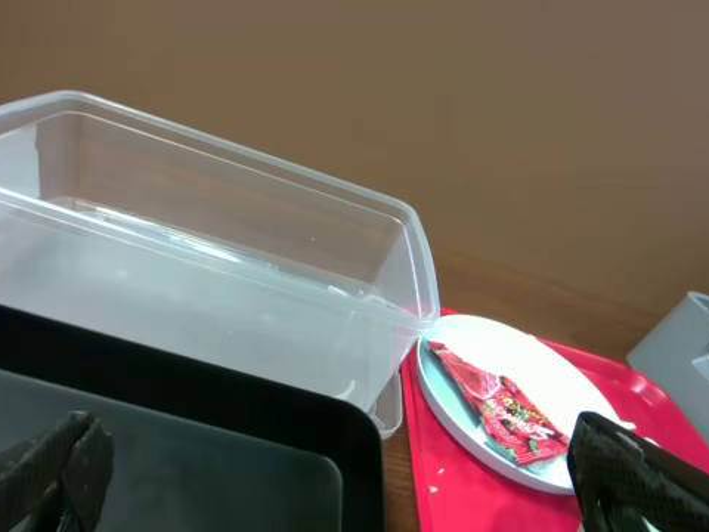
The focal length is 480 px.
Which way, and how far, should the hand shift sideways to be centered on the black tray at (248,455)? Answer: 2.1in to the left.
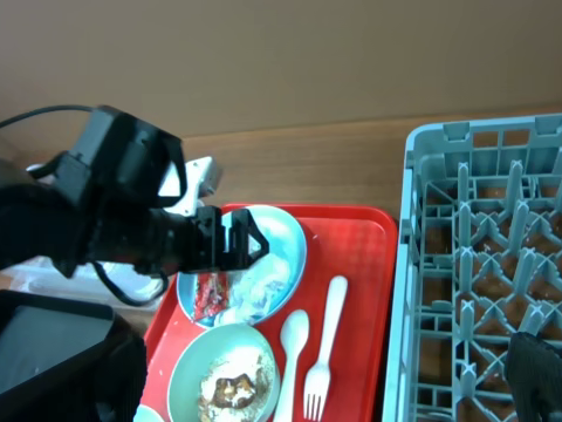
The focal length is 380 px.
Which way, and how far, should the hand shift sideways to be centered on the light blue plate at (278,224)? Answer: 2.7in to the left.
